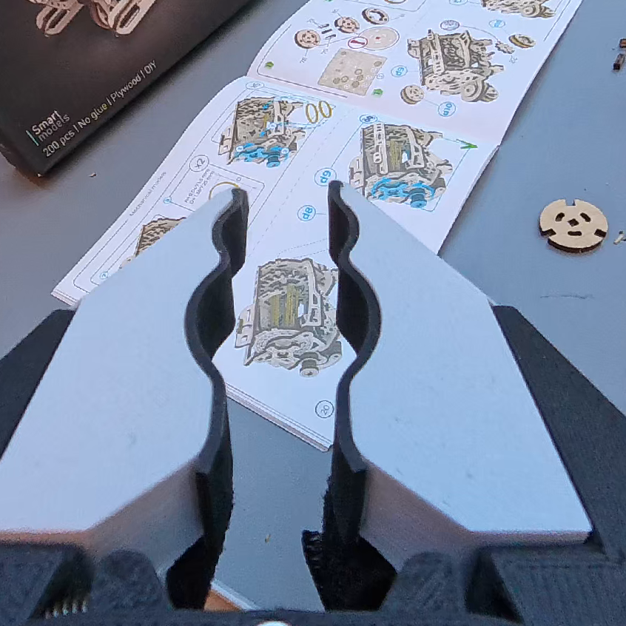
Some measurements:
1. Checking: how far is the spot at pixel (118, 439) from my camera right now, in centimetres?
About 7.5cm from the camera.
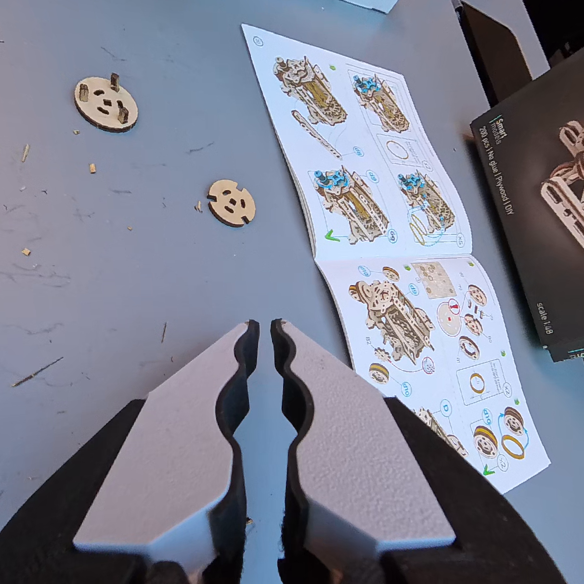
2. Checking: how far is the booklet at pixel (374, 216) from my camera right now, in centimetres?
About 24.7cm from the camera.
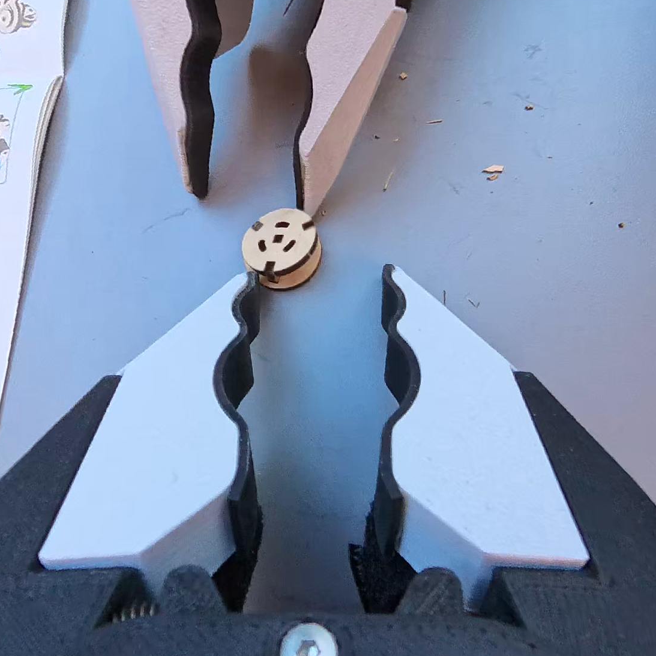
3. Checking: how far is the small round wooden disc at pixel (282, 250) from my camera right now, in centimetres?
About 14.9cm from the camera.
